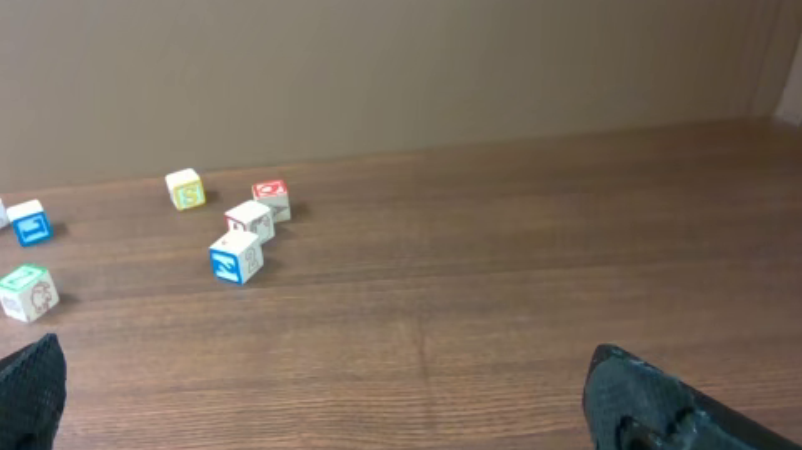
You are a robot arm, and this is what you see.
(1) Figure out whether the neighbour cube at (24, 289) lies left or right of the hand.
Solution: The answer is left.
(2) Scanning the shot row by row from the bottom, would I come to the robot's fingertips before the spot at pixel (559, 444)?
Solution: No.
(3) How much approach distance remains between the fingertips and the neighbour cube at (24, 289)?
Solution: Still 26.1 centimetres.
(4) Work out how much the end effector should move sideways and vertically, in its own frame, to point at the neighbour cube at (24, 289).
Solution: You'd move 23.0 centimetres to the left and 17.9 centimetres down.
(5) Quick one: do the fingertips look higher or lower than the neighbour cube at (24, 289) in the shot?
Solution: The fingertips are lower in the shot.
